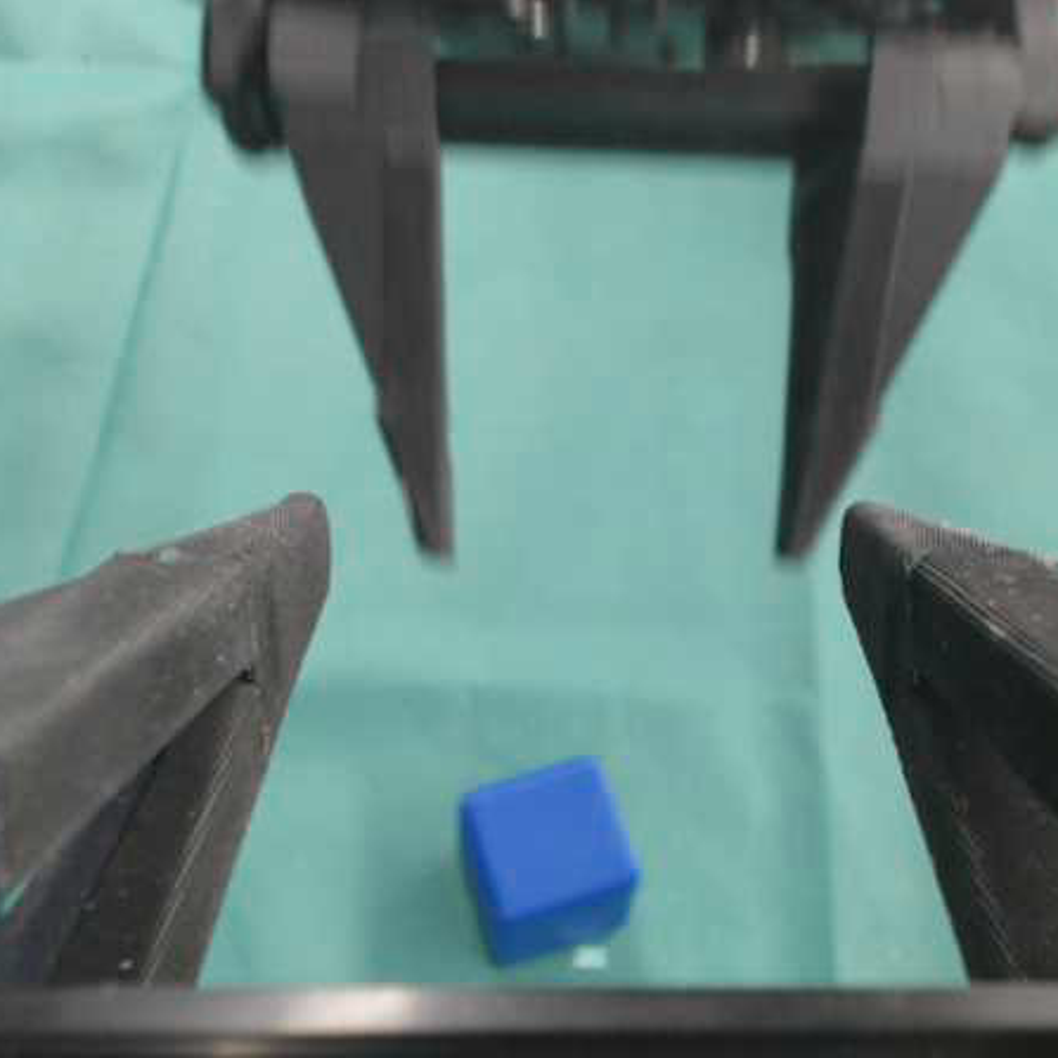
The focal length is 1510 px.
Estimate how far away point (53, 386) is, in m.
0.522
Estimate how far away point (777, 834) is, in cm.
44.8
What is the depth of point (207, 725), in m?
0.138
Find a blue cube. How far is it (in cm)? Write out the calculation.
Position in the image: (547, 857)
Edge pixels: (523, 778), (574, 945)
Span in the image = √((574 − 523)² + (945 − 778)²) = 175 px
True span ≈ 5.0 cm
Depth = focal length × true span ÷ span in the image = 1510 × 5.0 ÷ 175 = 43.1 cm
